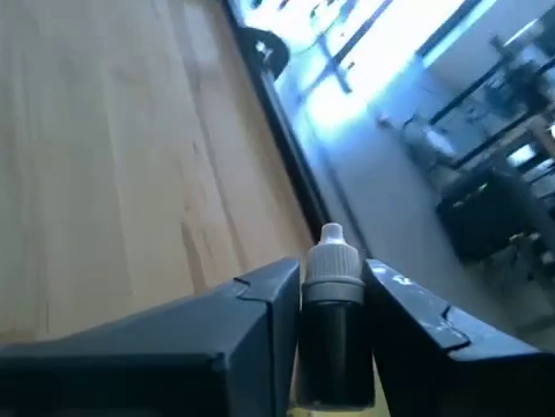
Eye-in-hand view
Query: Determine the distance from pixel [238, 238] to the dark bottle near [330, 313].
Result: 9.6 inches
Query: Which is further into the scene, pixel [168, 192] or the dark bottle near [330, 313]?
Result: pixel [168, 192]
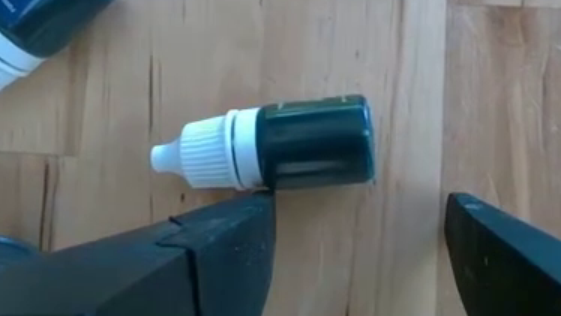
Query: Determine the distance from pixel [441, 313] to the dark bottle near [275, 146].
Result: 2.1 inches
